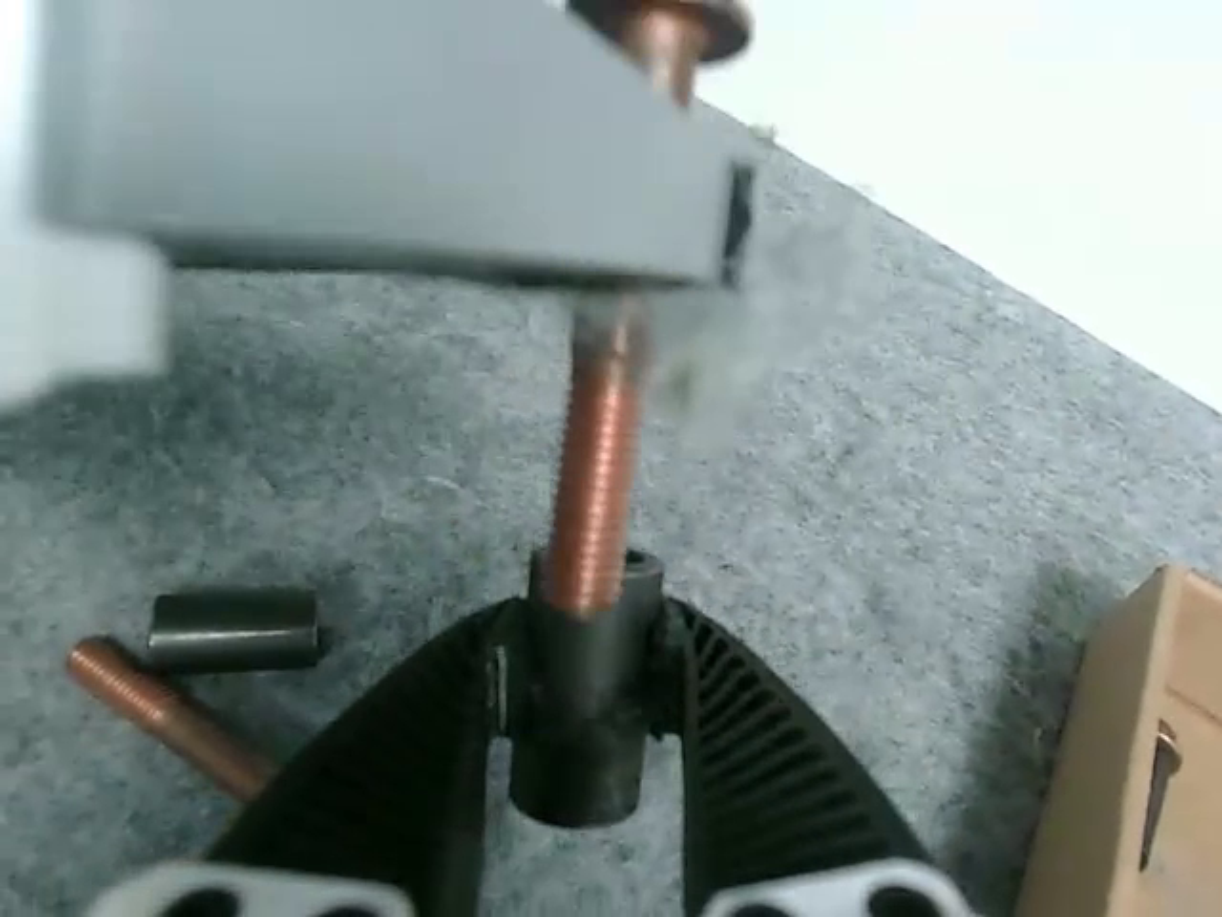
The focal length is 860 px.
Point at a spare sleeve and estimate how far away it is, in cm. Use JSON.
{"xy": [235, 627], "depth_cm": 18.9}
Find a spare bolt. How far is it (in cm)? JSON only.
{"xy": [163, 717], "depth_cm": 17.9}
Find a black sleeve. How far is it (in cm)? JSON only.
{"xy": [577, 734], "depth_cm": 11.5}
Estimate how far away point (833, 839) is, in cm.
8.3
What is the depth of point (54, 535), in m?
0.206
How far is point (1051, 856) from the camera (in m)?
0.205
